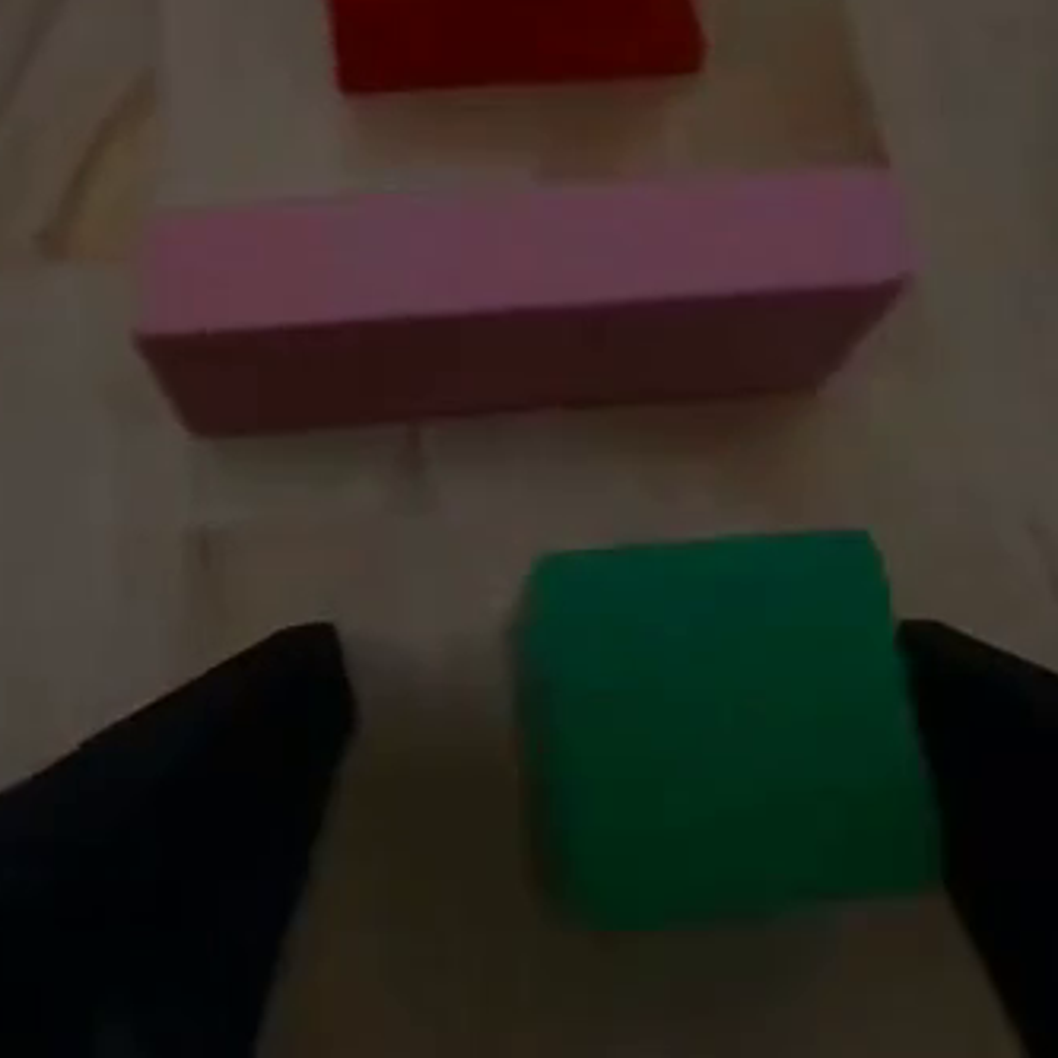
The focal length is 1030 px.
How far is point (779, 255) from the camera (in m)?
0.099
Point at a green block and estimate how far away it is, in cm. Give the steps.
Location: (725, 776)
Endpoints: (702, 544), (745, 917)
Span in the image = sqrt((745 - 702)**2 + (917 - 544)**2) = 375 px
True span ~ 3.0 cm
Distance = focal length * true span / span in the image = 1030 * 3.0 / 375 = 8.2 cm
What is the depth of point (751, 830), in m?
0.081
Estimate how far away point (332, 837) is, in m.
0.104
